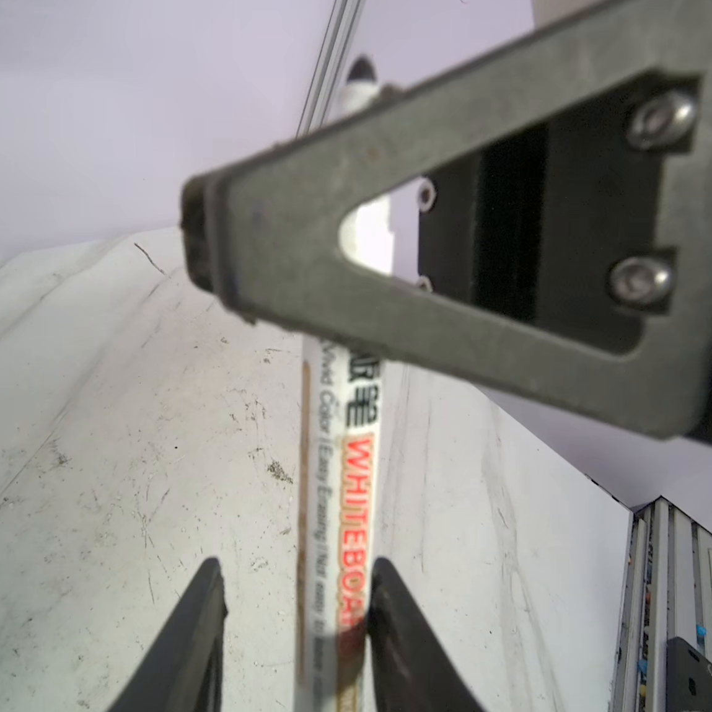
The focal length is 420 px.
- Wrist camera view: which way, up or down, to aim the gripper at the pen @ column 351, row 494?
- Up.
- The pen @ column 351, row 494, left or right of the fingertips, and how much?
- 0.9 cm to the right.
